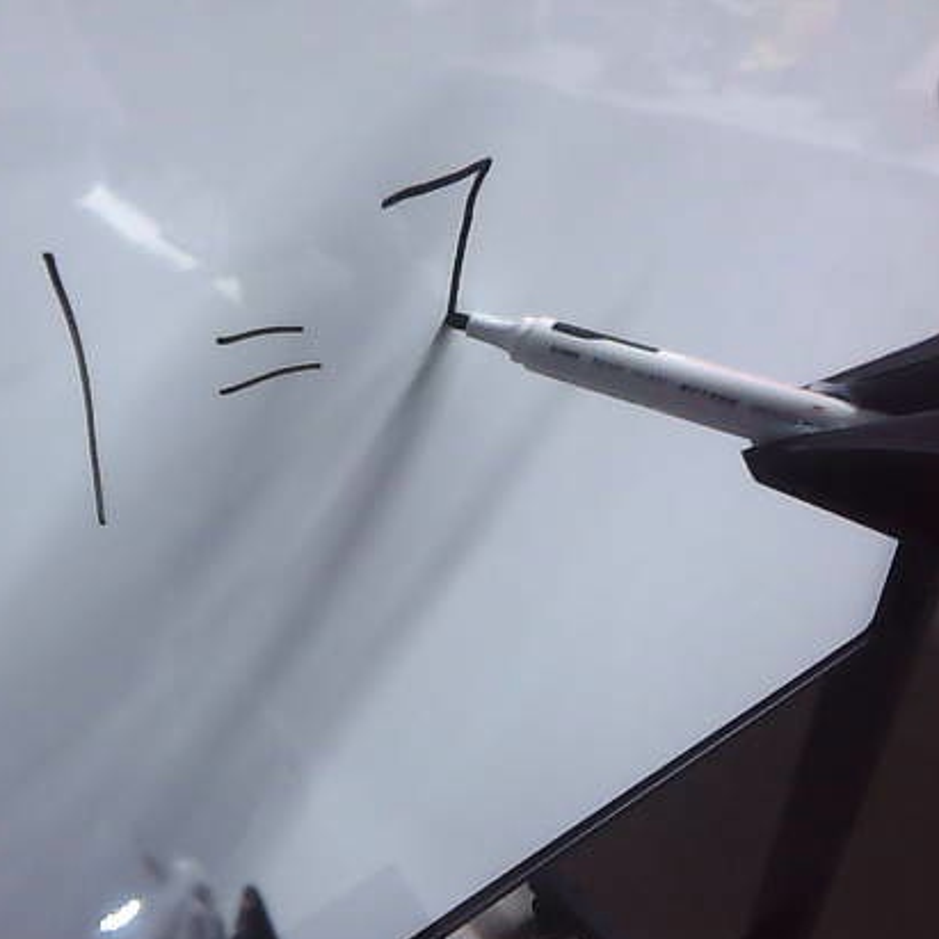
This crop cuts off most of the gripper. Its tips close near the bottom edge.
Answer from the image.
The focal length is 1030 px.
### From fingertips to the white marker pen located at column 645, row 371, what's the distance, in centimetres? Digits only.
20.8

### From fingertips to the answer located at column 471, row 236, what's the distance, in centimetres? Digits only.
22.7

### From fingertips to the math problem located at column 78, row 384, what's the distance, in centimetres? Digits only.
16.7

